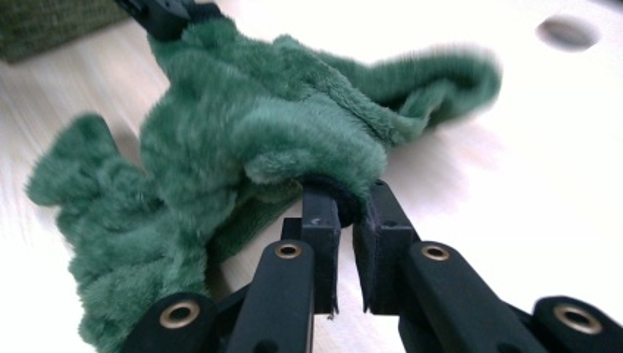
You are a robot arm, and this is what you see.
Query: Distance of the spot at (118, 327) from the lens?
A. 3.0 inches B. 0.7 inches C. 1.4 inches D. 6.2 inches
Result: D
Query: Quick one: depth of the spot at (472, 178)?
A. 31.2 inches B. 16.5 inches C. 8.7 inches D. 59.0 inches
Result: C
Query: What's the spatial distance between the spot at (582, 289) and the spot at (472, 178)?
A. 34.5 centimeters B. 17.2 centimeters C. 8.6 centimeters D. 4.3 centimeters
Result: C
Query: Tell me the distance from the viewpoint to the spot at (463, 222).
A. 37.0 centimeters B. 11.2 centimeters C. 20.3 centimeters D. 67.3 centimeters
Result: C
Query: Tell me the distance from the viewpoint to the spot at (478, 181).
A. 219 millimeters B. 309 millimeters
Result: A
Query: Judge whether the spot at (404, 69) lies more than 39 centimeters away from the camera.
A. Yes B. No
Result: B
